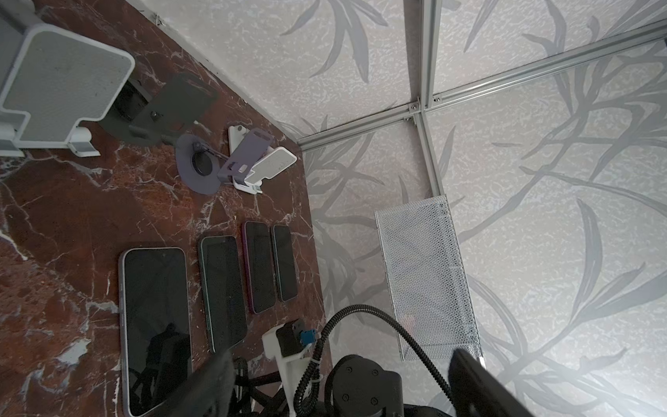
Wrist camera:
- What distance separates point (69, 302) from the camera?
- Looks like 22.3 cm.
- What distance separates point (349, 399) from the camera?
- Looks like 24.8 cm.
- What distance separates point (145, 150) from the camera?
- Looks like 31.9 cm.
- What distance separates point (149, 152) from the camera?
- Looks like 32.3 cm.
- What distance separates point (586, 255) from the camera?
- Looks like 61.2 cm.
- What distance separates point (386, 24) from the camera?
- Looks like 49.9 cm.
